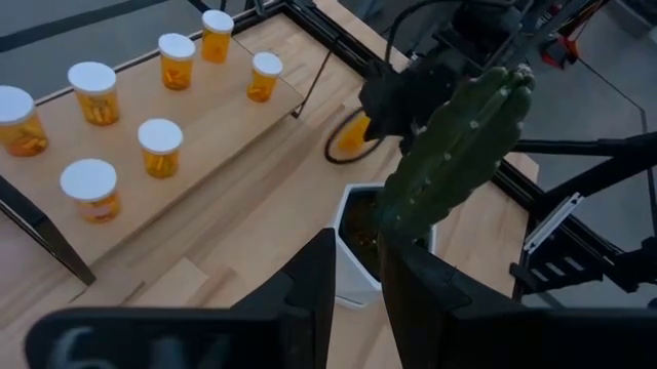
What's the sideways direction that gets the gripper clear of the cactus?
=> left
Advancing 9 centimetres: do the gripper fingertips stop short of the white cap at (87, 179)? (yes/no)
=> yes
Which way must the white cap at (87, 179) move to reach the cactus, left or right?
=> right
